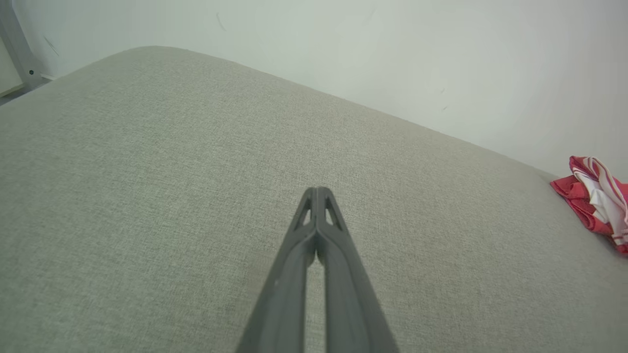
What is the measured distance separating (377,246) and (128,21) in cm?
70.0

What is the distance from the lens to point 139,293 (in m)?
0.139

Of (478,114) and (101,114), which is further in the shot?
(478,114)

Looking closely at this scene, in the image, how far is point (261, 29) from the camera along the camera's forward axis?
1.688 feet

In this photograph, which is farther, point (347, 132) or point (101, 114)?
point (347, 132)

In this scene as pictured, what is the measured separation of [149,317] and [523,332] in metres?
0.281

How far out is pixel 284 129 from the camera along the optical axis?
0.281 meters

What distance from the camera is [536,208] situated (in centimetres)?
32.3

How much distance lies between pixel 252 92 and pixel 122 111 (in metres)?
0.152

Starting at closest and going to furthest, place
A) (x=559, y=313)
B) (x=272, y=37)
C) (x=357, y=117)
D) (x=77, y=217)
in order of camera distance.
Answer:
(x=77, y=217) → (x=559, y=313) → (x=357, y=117) → (x=272, y=37)

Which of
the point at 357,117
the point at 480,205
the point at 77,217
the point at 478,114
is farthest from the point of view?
the point at 478,114

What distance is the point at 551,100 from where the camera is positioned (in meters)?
0.549

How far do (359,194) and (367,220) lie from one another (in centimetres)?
2.8

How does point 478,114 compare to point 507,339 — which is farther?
point 478,114

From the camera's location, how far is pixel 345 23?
0.495m

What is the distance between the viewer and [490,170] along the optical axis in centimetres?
37.2

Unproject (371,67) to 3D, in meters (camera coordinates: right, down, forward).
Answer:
(0.136, -0.234, 0.543)

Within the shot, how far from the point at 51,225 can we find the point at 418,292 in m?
0.264

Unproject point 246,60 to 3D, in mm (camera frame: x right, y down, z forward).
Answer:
(-153, -256, 555)

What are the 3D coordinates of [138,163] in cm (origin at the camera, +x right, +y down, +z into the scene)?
(-14.5, -0.5, 19.7)

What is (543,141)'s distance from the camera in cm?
61.8

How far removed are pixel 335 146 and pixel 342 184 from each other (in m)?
0.060

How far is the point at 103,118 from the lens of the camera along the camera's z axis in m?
0.225
